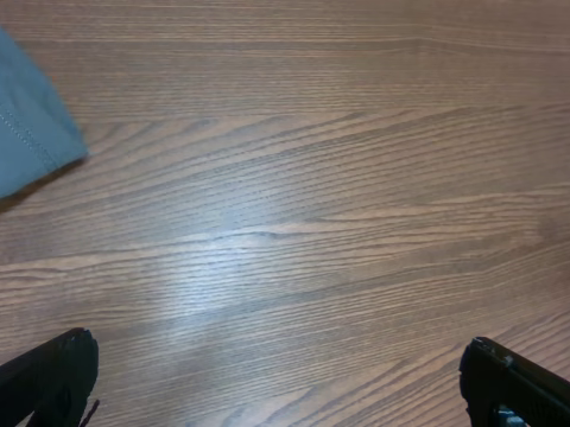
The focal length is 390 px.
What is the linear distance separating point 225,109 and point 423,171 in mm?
247

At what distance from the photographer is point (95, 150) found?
0.361 meters

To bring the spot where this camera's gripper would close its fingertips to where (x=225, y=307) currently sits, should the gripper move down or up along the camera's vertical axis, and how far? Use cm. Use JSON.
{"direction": "down", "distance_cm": 5.6}

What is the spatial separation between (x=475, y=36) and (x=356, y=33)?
195 mm

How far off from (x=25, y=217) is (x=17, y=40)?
17.4 centimetres

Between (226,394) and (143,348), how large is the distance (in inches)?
3.38

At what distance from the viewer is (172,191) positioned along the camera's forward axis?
37.4 centimetres

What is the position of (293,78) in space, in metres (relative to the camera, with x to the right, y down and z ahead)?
(0.010, -0.155, 0.444)

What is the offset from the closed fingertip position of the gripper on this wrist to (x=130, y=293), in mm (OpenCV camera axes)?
(-137, 38, 248)

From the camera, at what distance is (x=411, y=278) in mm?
432

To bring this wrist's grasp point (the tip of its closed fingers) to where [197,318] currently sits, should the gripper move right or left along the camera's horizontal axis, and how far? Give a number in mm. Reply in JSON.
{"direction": "left", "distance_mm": 79}

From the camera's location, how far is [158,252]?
358mm

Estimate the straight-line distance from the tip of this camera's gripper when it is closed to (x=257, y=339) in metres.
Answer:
0.287

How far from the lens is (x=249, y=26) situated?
0.442m

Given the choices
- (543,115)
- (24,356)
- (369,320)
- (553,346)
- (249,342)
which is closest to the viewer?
(24,356)

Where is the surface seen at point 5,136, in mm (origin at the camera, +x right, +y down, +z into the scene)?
(-214, -59, 291)

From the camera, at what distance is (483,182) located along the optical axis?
1.624ft

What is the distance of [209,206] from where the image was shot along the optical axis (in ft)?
1.252

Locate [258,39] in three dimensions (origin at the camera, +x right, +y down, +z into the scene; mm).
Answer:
(-31, -199, 441)

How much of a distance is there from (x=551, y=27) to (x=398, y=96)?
339 millimetres

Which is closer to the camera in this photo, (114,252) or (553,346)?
(114,252)

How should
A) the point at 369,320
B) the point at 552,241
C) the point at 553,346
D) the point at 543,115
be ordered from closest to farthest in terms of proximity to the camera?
the point at 369,320
the point at 553,346
the point at 552,241
the point at 543,115

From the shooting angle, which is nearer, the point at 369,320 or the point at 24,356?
the point at 24,356

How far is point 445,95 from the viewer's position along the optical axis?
508 mm

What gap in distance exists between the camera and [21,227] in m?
0.328

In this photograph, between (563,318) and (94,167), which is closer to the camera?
(94,167)

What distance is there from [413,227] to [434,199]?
0.047 meters
